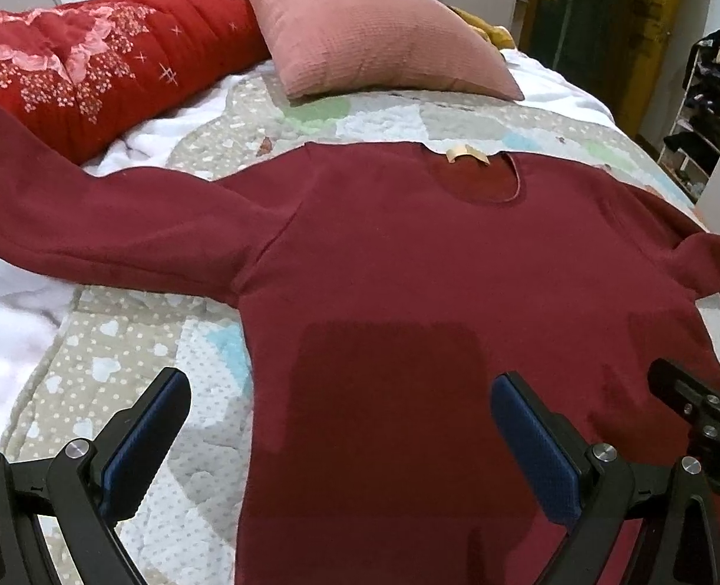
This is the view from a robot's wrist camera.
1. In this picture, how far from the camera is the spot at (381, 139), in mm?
Maybe 362 mm.
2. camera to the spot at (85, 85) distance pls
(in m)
Maybe 0.248 m.
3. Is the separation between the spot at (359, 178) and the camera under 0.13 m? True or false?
false
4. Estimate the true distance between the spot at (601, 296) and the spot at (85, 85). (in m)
I get 0.513 m.
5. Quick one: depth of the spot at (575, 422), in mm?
I'd say 164 mm.
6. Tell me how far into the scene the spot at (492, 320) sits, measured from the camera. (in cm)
About 20.4 cm from the camera.
